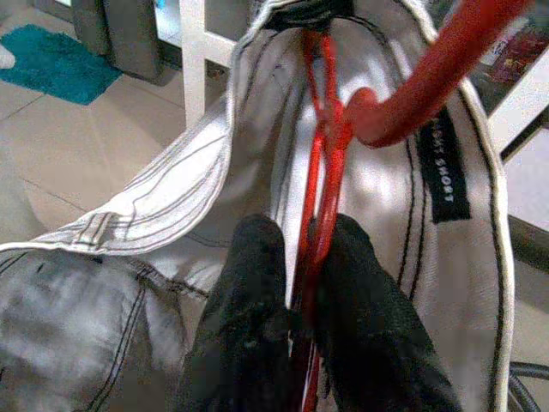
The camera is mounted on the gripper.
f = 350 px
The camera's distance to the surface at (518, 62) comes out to 55 cm.
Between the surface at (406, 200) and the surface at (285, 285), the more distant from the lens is the surface at (406, 200).
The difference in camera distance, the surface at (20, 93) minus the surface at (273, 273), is 93 cm.
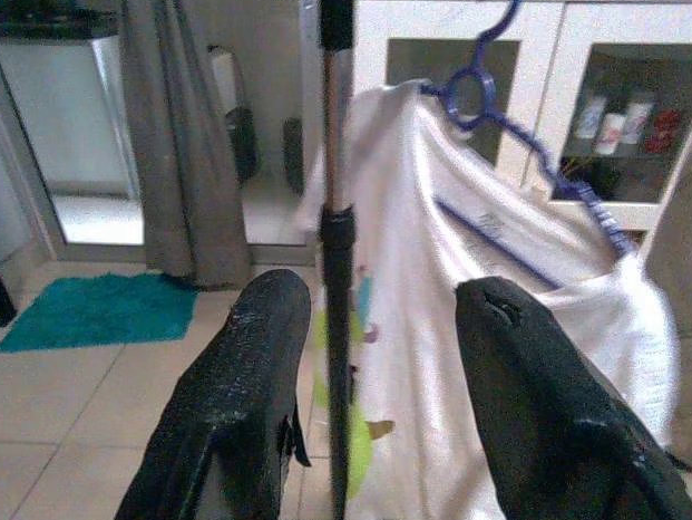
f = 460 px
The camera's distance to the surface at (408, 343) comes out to 43 cm.
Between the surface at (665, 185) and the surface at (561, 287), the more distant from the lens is the surface at (665, 185).
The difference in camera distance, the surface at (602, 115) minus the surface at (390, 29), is 15 cm.
